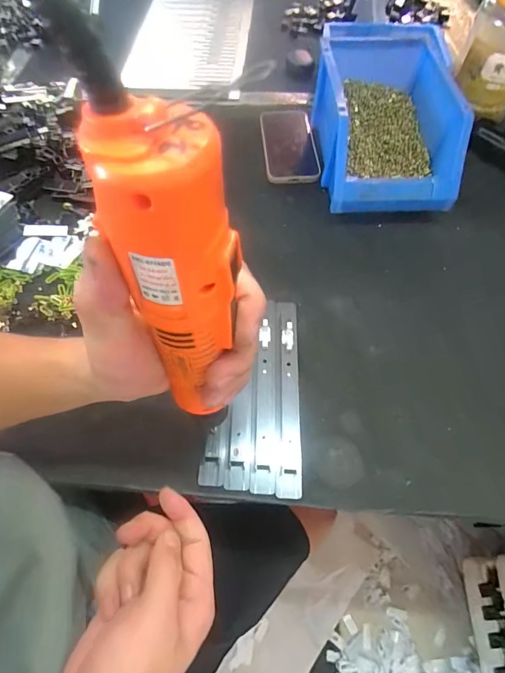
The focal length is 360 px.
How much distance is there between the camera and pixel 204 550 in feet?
0.899

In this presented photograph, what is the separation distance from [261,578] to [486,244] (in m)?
0.577

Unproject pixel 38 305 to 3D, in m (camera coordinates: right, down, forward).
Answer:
(-0.251, -0.037, 0.417)

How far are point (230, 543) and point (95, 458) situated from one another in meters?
0.262

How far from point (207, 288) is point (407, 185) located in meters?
0.414

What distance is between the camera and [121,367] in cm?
18.8

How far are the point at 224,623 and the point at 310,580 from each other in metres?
0.518

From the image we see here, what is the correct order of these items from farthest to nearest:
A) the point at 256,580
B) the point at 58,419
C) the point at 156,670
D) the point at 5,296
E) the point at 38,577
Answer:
the point at 256,580 > the point at 5,296 > the point at 58,419 > the point at 38,577 > the point at 156,670

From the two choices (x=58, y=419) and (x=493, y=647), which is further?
(x=493, y=647)

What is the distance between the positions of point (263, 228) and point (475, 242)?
326 mm

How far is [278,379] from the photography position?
370mm

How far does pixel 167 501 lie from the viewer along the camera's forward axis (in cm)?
28.4

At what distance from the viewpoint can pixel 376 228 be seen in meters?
0.494

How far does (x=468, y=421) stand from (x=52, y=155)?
0.635 metres

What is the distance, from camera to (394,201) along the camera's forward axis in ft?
1.502

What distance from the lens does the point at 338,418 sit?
37.0 cm

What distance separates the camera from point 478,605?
716mm

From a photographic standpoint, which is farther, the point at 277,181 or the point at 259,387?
the point at 277,181

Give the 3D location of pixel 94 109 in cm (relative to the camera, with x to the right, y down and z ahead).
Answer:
(-4.5, -6.4, 10.0)

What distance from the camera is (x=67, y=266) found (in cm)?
44.4

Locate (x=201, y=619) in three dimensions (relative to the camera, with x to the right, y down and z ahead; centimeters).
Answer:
(-3.4, 18.7, 24.2)

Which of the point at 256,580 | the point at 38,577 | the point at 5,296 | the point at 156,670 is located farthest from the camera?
the point at 256,580
